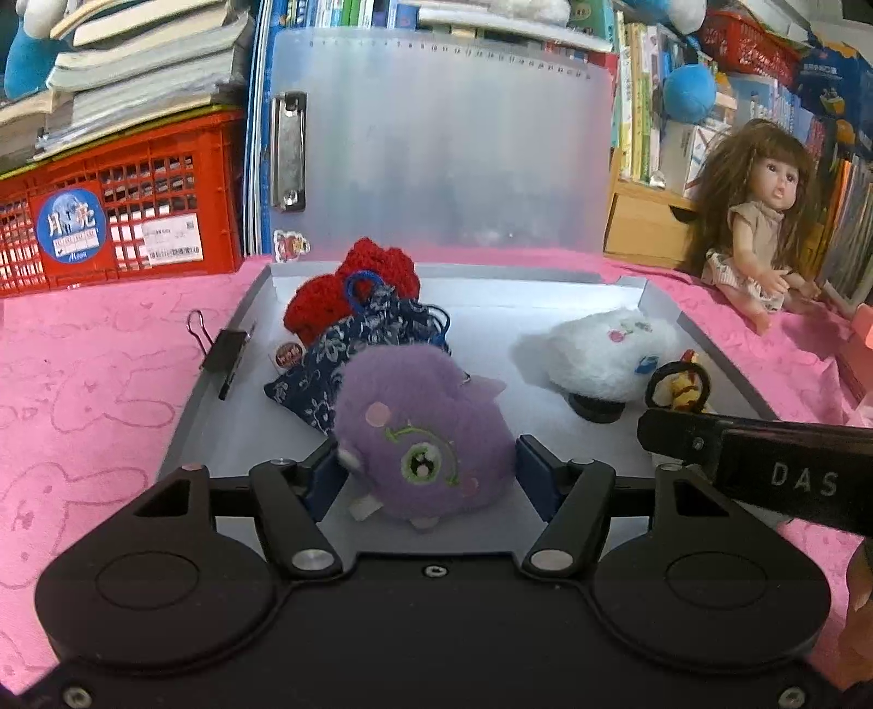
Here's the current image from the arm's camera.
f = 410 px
the black binder clip depth value: 17.9 centimetres.
grip width for the purple plush: 6.3 centimetres.
the purple plush at (419, 429) to the grey shallow box at (501, 311) straight line: 16.0 centimetres.
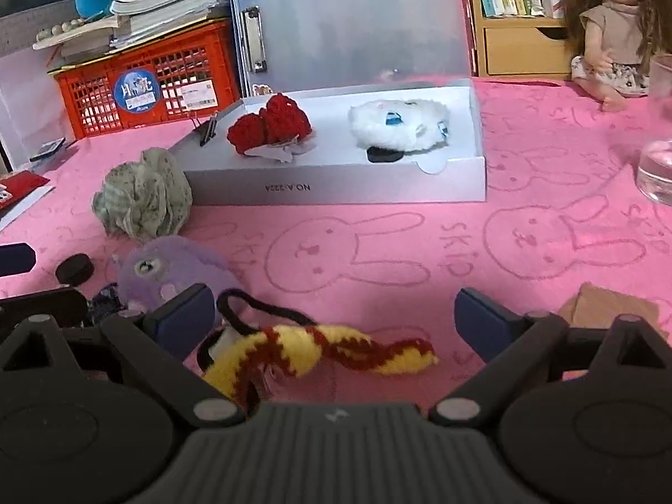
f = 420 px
the white fluffy plush at (415, 125) depth value: 33.7 centimetres.
grip width for the white fluffy plush at (415, 125): 4.3 centimetres.
the white fluffy plush at (415, 125) to the doll at (627, 6) straight line: 35.7 centimetres.
